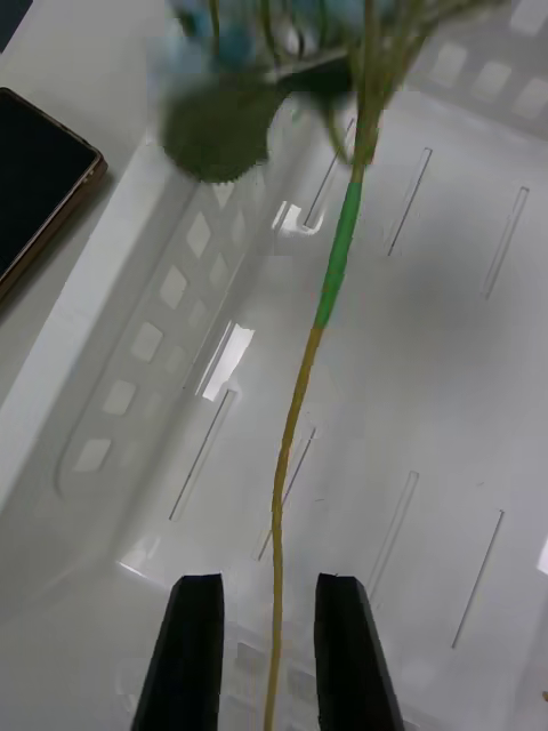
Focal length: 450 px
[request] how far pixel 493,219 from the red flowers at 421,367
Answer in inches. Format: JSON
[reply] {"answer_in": null}
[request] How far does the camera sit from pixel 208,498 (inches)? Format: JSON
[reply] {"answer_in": 9.3}
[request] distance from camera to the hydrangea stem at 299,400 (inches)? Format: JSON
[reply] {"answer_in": 9.6}
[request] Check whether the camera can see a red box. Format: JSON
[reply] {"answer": false}
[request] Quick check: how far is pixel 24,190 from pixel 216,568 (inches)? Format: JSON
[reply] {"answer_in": 9.5}
